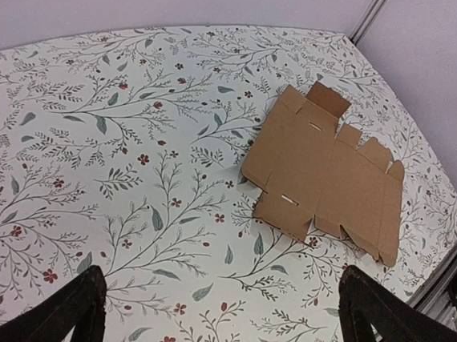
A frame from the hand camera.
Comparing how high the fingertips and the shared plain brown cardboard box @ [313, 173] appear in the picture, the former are lower.
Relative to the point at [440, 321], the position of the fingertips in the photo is higher.
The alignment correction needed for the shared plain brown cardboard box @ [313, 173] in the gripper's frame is 153mm right and 143mm down.
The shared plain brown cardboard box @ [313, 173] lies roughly 385mm from the fingertips.
